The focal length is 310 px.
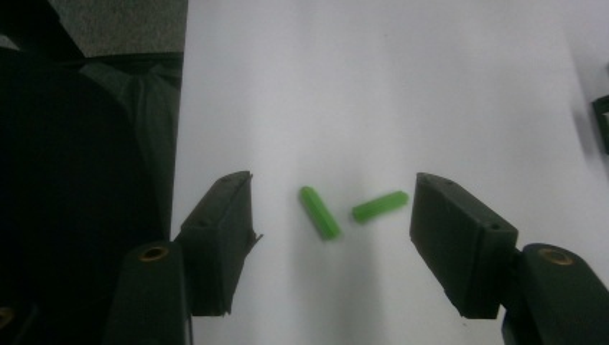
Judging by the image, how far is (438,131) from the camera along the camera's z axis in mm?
150

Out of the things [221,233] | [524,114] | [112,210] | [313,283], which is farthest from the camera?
[112,210]

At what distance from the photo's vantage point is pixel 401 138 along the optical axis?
0.15 meters

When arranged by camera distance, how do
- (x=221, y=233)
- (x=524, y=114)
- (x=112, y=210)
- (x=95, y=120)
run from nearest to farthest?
(x=221, y=233)
(x=524, y=114)
(x=112, y=210)
(x=95, y=120)

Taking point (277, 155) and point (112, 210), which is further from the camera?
point (112, 210)

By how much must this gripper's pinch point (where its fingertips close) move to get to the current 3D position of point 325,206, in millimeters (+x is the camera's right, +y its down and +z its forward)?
(1, 9, 28)

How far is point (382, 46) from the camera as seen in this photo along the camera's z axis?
0.16 metres

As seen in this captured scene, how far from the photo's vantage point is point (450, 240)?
3.08 inches

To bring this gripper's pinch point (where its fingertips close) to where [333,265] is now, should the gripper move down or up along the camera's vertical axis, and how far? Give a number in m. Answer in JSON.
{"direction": "down", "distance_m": 0.033}

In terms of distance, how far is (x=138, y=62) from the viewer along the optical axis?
11.04 inches

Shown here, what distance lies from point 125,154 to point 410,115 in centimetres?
17.5

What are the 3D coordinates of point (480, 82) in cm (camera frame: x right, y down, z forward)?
(8.9, -4.5, 15.7)

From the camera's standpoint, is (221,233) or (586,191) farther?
(586,191)

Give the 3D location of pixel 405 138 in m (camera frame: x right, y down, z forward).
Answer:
(0.049, -0.016, 0.149)

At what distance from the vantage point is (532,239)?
0.14 meters

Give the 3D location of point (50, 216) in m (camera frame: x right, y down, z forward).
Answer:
(-0.132, 0.023, 0.162)

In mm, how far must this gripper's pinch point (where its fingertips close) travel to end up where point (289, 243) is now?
37

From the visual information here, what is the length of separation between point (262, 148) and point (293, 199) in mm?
28

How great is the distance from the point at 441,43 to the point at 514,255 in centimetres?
13.0

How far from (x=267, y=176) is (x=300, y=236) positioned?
3.1 cm

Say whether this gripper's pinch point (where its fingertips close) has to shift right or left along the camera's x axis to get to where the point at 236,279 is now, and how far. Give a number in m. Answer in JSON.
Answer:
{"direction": "left", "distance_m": 0.026}

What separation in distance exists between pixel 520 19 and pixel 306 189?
149mm

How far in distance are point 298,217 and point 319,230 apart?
0.01 m

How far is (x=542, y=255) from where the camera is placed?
65 millimetres

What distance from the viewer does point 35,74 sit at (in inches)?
7.63

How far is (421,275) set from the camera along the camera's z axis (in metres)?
0.13
